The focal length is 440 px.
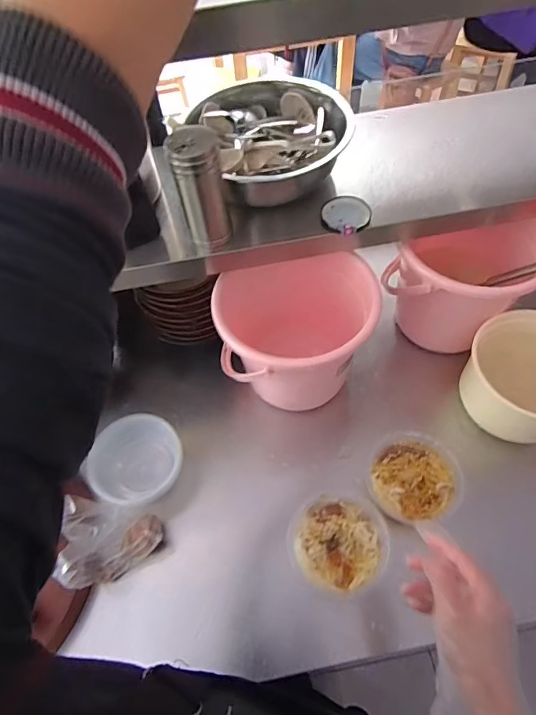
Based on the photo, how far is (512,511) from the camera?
2.543 ft

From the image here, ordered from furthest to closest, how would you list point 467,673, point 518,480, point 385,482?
1. point 518,480
2. point 385,482
3. point 467,673

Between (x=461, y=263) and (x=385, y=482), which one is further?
(x=461, y=263)

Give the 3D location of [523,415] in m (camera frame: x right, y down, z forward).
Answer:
(0.408, 0.093, 0.700)

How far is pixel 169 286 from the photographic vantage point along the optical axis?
28.69 inches

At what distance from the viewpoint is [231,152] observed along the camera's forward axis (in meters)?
0.61

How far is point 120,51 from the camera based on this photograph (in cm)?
19.0

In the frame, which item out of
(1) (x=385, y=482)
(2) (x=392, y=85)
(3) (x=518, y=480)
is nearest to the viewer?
(1) (x=385, y=482)

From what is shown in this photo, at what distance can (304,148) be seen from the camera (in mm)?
669

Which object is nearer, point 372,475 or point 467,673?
point 467,673

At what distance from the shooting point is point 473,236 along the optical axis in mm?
763

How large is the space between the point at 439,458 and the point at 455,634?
367mm

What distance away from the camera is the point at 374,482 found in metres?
0.70

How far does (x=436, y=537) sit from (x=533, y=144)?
72.3 cm

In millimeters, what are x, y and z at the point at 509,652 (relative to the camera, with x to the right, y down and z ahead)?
(200, 244, 361)

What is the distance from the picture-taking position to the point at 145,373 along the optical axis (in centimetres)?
96.4

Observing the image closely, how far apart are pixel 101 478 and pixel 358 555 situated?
16.70 inches

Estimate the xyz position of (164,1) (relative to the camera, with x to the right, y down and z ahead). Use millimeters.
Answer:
(-47, -161, 197)

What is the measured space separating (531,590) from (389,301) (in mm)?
573

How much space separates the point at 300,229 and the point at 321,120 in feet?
0.57

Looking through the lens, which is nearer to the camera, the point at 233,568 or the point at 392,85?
the point at 233,568

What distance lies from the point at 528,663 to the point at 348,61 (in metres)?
2.60

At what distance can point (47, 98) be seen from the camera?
0.17m
